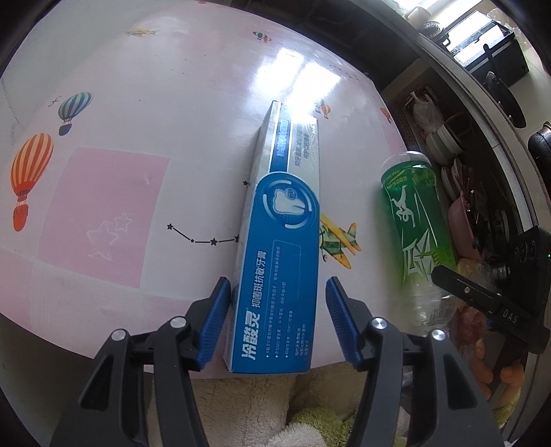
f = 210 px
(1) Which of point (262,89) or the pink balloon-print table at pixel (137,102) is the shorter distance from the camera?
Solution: The pink balloon-print table at pixel (137,102).
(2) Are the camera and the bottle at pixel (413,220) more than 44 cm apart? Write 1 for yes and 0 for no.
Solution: 0
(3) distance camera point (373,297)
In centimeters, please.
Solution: 18.3 cm.
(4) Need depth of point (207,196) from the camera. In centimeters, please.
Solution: 14.6 cm.
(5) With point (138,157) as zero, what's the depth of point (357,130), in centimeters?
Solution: 13.8 cm.
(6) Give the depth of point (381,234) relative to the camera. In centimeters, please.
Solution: 21.5 cm.
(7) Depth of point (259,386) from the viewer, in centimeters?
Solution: 13.6 cm.
